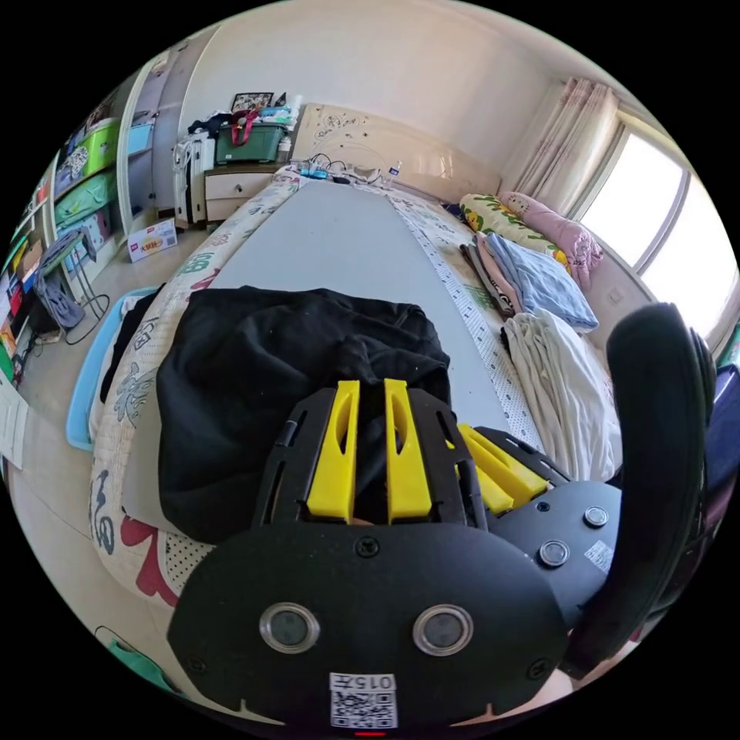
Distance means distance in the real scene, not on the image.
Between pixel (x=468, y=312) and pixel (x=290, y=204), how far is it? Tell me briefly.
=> ~0.738 m
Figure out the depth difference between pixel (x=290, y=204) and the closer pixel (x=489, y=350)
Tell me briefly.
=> Pixel (x=290, y=204) is farther by 0.190 m.
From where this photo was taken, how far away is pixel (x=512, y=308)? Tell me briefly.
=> Close to 0.542 m.
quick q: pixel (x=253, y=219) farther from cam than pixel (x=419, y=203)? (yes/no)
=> no
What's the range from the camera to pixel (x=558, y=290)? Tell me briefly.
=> It's 0.532 m away.
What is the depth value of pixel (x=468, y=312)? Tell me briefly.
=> I'd say 0.485 m.
